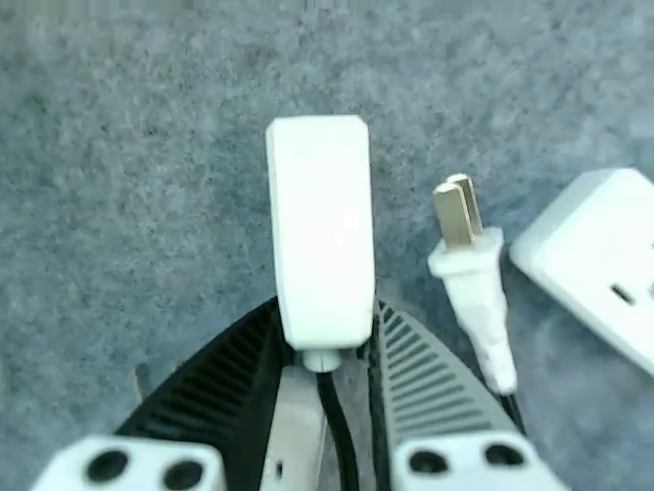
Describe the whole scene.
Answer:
Two ribbed gripper fingers reach in from the bottom of the view, with a white block-shaped object on a black cord between their tips. To the right are a white two-prong plug and a white object with outlet slots, partly cut off by the edge. The background is a mottled blue-grey surface.
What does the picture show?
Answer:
A gripper's two ribbed fingers are around a white block-shaped object with a black cord, above a mottled grey surface with a white two-prong plug and part of a white power outlet block nearby.
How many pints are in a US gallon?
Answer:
Eight pints
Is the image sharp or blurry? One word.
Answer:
Blurry
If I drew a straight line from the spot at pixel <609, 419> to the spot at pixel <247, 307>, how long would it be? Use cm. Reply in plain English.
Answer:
Roughly 9.3 centimeters in a straight line.
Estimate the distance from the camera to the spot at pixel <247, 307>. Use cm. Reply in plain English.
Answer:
Somewhere near 12.1 centimeters.
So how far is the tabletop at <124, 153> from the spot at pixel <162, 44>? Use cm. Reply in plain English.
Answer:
~2.9 centimeters
